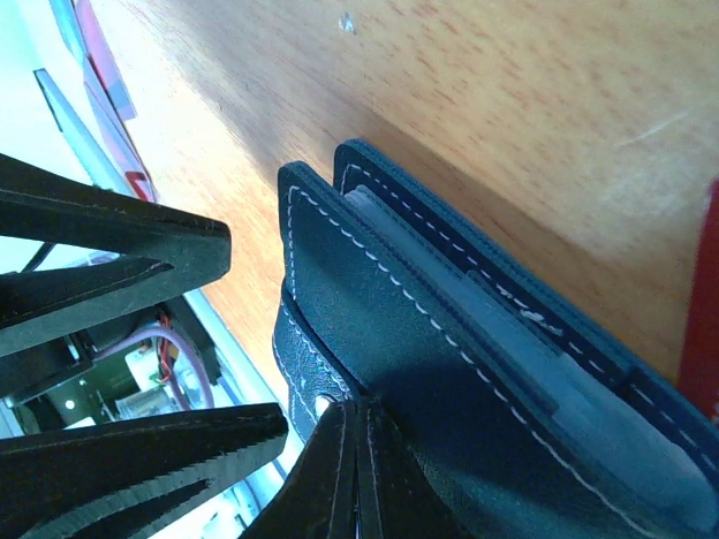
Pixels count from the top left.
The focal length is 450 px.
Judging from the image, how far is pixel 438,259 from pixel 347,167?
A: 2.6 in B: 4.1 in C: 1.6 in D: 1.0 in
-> D
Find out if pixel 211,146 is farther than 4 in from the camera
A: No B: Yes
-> B
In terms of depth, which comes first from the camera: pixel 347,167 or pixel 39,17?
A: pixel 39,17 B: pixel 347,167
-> B
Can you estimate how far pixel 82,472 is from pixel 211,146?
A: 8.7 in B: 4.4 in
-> B
